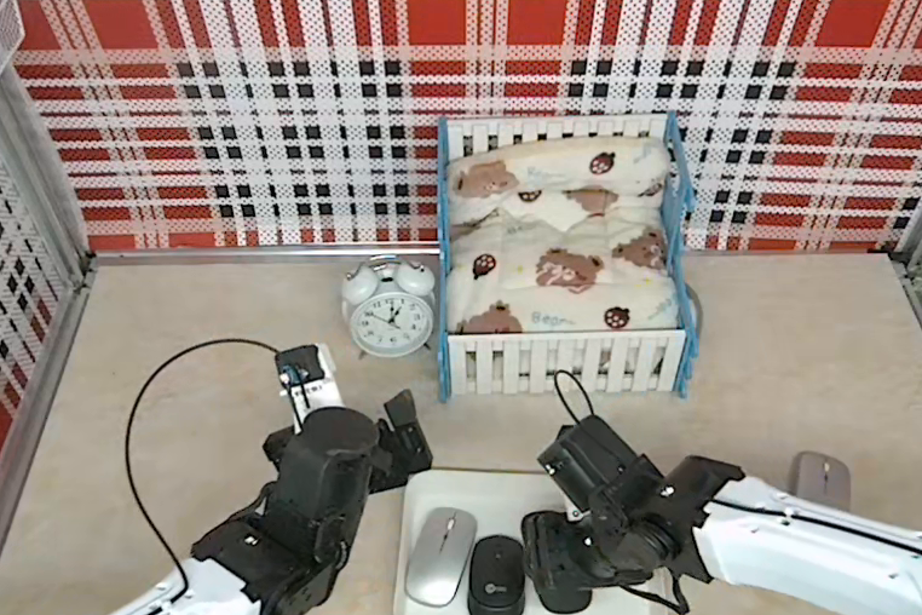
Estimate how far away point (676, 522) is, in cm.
61.1
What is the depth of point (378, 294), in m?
1.040
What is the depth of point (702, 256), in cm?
128.0
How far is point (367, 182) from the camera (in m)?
1.225
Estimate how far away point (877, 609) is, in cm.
51.8
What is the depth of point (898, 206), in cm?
121.5
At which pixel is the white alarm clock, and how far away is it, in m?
(391, 305), 1.063 m
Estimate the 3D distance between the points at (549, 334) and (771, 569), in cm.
49.9
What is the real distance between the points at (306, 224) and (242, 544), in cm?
72.3
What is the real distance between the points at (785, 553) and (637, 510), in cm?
11.6
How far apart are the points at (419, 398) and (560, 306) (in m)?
0.205
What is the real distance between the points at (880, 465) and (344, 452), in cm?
68.9
